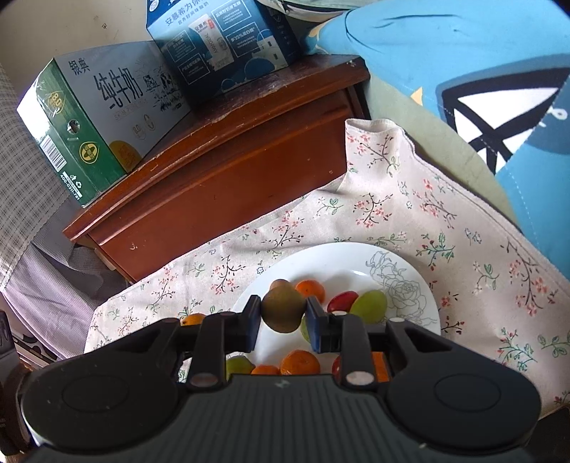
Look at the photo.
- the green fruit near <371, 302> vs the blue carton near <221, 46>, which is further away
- the blue carton
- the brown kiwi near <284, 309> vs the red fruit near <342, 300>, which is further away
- the red fruit
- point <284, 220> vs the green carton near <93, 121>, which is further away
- point <284, 220>
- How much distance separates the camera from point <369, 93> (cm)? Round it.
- 28 cm
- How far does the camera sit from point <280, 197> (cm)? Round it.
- 36 cm
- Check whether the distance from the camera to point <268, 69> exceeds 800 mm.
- no
